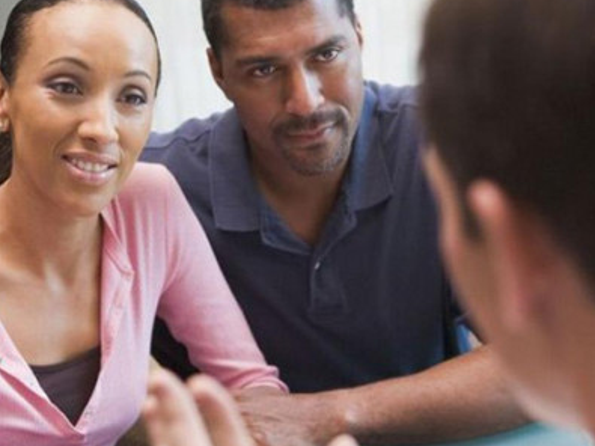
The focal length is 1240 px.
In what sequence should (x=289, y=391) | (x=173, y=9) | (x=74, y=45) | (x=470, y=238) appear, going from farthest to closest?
(x=173, y=9) → (x=289, y=391) → (x=74, y=45) → (x=470, y=238)

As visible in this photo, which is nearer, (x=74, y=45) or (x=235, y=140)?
(x=74, y=45)

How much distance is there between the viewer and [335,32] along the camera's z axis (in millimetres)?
1755

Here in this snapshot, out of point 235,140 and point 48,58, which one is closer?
point 48,58

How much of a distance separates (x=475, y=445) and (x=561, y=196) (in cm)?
105

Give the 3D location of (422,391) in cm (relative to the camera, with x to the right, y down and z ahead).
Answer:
(16, 22, 161)

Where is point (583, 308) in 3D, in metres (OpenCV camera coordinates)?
(0.13, 0.04, 0.58)

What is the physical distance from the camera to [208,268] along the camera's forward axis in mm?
1728

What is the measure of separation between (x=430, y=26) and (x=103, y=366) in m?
1.03

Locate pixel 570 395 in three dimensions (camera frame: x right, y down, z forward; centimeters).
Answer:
(14, 9, 62)

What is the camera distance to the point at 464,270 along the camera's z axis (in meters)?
0.63

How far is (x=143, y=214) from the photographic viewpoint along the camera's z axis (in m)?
1.66

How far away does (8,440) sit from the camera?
4.75 feet

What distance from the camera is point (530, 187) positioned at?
22.0 inches

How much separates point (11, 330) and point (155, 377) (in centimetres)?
77

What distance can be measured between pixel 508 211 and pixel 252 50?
4.04 feet

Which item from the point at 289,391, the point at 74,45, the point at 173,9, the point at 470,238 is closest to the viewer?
the point at 470,238

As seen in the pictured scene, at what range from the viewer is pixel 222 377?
172cm

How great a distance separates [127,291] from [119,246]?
63mm

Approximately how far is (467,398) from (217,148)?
57 cm

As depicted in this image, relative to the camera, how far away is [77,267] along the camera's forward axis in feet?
5.17

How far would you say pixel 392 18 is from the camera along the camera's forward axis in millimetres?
3313

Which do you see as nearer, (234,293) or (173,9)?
(234,293)
